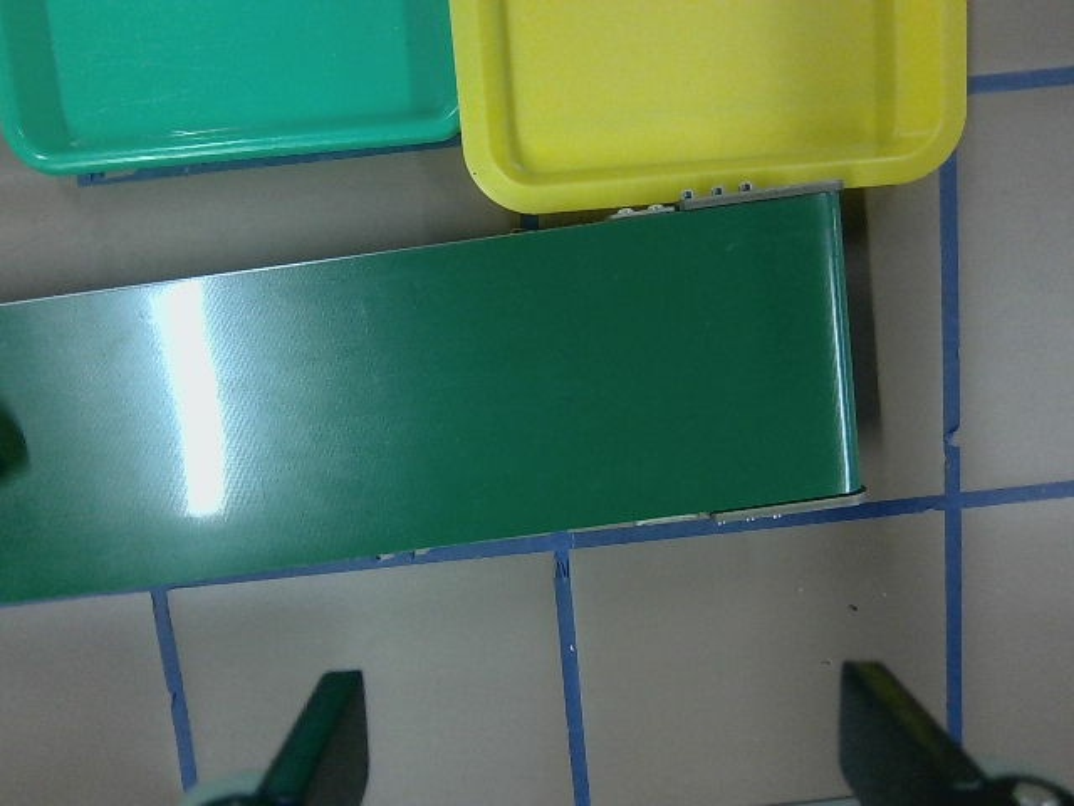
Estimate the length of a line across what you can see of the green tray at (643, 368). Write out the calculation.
Actual size ≈ 14.8 cm
Opposite edges: (400, 251), (438, 544)
Apparent size = √((438 - 400)² + (544 - 251)²) = 295 px
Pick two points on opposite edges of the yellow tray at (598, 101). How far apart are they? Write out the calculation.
Actual size ≈ 26.4 cm
Opposite edges: (460, 106), (964, 106)
Apparent size = 964 - 460 = 504 px
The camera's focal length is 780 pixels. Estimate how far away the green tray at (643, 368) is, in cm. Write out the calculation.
Depth = focal length × actual size / apparent size = 780 × 14.8 / 295 = 39.1 cm
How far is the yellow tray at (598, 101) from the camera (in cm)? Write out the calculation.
Depth = focal length × actual size / apparent size = 780 × 26.4 / 504 = 40.9 cm
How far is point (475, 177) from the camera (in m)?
0.41
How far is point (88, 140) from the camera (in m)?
0.43
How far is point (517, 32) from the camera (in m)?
0.43
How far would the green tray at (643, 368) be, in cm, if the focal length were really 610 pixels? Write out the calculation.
Depth = focal length × actual size / apparent size = 610 × 14.8 / 295 = 30.6 cm
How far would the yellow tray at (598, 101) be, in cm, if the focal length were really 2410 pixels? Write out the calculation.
Depth = focal length × actual size / apparent size = 2410 × 26.4 / 504 = 126.2 cm
